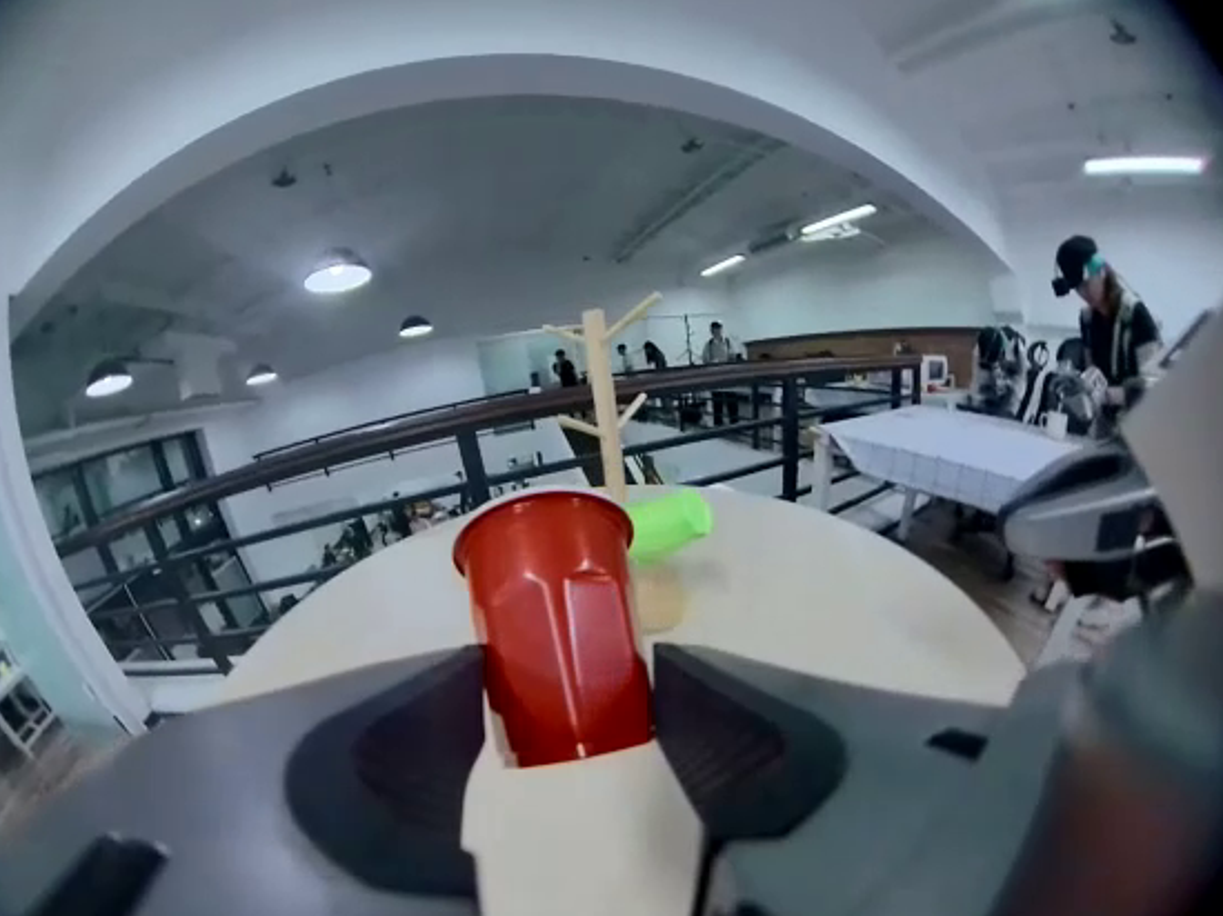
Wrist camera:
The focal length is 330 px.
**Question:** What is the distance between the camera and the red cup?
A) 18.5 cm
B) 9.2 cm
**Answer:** B)

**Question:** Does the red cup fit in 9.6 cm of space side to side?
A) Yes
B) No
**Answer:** A)

